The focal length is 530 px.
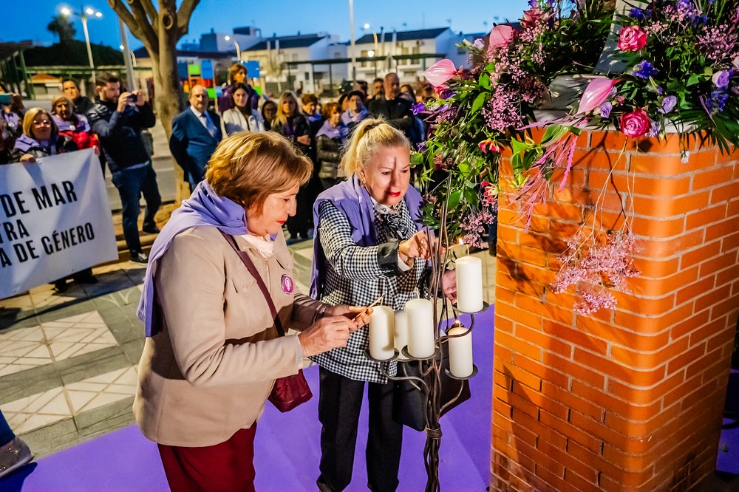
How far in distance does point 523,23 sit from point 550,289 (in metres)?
0.91

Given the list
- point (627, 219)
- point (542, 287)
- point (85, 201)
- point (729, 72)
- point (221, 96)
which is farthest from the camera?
point (221, 96)

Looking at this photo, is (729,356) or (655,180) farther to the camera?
(729,356)

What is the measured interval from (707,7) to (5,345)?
4939mm

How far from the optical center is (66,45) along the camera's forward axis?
3381 centimetres

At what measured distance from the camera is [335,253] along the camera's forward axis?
2.08m

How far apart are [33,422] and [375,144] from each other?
107 inches

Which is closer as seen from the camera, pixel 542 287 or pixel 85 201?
pixel 542 287

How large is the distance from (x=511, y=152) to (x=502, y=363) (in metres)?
0.92

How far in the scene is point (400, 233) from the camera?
2.27m

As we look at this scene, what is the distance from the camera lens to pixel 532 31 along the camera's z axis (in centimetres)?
165

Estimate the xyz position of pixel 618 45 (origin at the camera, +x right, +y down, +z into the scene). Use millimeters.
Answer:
(636, -511, 1357)

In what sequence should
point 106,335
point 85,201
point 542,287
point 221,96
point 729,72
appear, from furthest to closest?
point 221,96 > point 85,201 > point 106,335 > point 542,287 > point 729,72

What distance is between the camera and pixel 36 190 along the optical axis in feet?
15.8

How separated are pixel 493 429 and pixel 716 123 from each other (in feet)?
5.16

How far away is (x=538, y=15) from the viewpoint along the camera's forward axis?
1.67 metres

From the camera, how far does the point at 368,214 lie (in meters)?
2.19

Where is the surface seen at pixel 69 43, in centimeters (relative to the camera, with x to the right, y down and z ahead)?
(-1916, -1294, 3397)

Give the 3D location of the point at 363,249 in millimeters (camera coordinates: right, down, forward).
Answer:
(-21, 12, 1990)

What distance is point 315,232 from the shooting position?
90.4 inches

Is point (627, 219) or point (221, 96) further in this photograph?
point (221, 96)

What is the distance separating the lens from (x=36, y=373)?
376 cm

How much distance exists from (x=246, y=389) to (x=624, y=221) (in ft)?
4.37
